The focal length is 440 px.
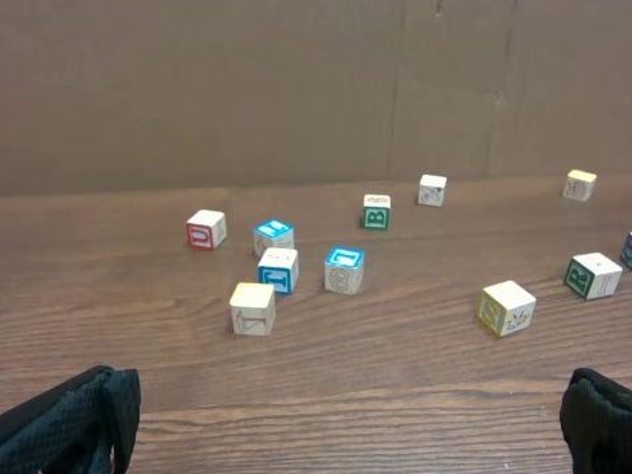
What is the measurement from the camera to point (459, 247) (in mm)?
471

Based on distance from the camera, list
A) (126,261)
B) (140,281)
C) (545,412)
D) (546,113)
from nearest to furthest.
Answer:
(545,412), (140,281), (126,261), (546,113)

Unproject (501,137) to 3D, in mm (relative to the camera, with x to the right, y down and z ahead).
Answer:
(271, -145, 625)

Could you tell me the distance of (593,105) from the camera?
61.1cm

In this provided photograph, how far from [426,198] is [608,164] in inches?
13.20

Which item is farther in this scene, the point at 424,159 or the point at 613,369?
the point at 424,159

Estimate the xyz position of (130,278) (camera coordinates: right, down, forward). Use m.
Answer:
(-0.179, 0.040, 0.428)

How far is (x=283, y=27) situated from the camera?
54.4 cm

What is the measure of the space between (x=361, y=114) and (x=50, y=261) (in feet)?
1.36

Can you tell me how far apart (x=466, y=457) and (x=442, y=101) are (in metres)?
0.47

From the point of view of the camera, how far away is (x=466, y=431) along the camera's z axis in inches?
10.75

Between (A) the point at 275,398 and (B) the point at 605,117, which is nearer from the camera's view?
(A) the point at 275,398

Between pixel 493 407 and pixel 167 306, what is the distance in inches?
10.84

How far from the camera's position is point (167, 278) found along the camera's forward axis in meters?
0.43

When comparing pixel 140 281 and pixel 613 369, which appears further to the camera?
pixel 140 281

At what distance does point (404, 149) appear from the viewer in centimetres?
62.6

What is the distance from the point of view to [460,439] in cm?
26.8

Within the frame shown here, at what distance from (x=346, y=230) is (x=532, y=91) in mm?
341

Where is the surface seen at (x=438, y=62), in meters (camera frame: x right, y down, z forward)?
(0.162, -0.231, 0.569)

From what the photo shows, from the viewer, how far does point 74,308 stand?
0.39 m

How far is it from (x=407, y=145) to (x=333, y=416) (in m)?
0.44

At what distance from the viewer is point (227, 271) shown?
0.43m

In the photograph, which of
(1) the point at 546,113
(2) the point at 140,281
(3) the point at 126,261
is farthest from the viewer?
(1) the point at 546,113
